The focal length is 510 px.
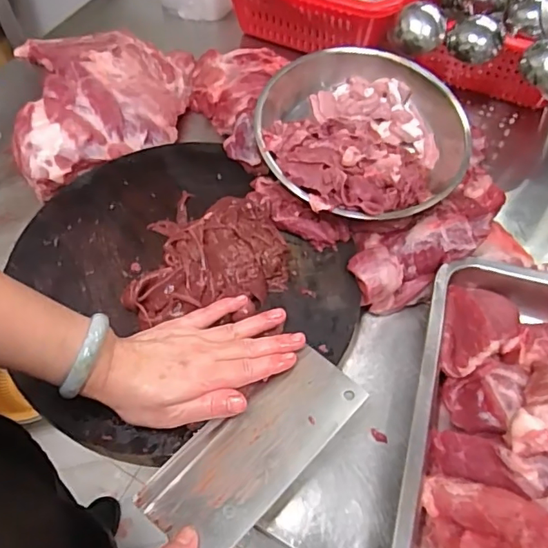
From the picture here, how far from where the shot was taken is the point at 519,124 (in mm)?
647

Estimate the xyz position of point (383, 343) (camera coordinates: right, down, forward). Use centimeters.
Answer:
(10.5, 6.7, 49.4)

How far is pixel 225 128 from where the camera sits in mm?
601

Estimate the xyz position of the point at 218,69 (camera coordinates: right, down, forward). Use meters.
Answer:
(-0.070, -0.260, 0.652)

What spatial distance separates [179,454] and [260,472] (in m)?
0.067

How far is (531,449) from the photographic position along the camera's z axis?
0.374 metres

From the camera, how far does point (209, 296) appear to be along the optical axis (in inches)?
17.92

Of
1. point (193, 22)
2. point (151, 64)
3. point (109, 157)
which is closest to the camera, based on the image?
point (109, 157)

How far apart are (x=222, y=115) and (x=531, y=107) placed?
14.92 inches

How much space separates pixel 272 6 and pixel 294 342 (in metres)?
0.486

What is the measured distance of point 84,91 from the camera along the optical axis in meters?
0.611

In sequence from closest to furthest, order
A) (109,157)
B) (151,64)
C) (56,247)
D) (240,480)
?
(240,480) < (56,247) < (109,157) < (151,64)

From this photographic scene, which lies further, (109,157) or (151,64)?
(151,64)

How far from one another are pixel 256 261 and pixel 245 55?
0.321 metres

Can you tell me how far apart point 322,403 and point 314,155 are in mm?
223

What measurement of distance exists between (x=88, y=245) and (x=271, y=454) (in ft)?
0.907

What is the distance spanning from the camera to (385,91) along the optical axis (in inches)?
21.97

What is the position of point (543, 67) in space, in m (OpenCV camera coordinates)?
(0.275, -0.211, 0.528)

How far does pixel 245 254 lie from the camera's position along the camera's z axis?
1.534 feet

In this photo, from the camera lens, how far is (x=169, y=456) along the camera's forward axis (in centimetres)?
40.3

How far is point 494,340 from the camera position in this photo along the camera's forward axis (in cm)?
41.8

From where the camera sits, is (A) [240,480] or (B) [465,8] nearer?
(A) [240,480]

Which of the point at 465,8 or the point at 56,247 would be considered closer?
the point at 56,247
